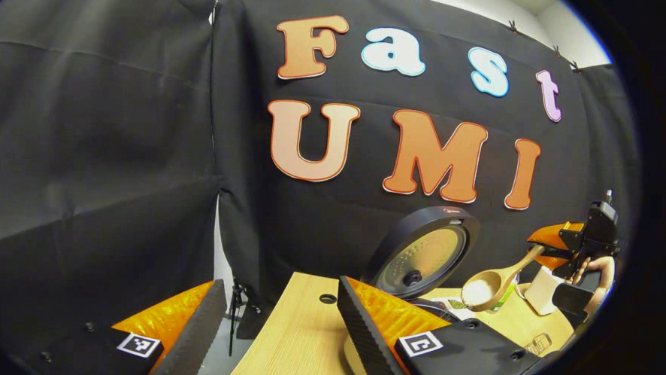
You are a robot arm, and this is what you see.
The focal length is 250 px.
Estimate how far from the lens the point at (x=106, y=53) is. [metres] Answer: 0.281 metres.
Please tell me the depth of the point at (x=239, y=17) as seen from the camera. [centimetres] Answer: 80.1 centimetres.
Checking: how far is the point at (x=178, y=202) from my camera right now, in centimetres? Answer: 66.9 centimetres.
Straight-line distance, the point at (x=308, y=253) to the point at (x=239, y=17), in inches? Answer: 50.3 inches.
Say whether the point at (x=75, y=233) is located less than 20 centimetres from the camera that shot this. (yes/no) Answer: No.
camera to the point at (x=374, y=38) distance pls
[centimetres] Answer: 75.6 centimetres.
